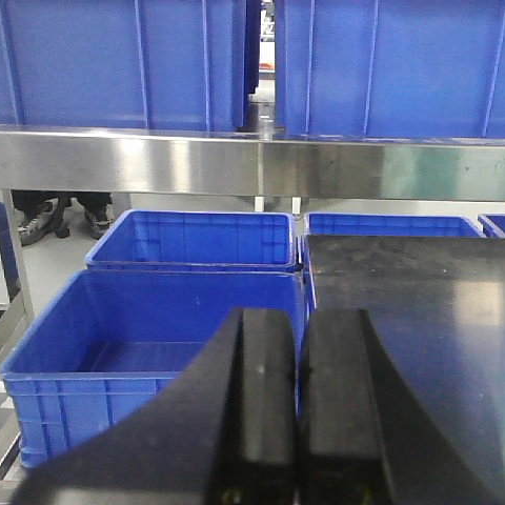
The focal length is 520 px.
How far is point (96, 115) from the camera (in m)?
0.568
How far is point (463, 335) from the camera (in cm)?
42.1
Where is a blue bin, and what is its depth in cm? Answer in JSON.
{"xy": [118, 334], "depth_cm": 117.1}
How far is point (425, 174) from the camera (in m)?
0.527
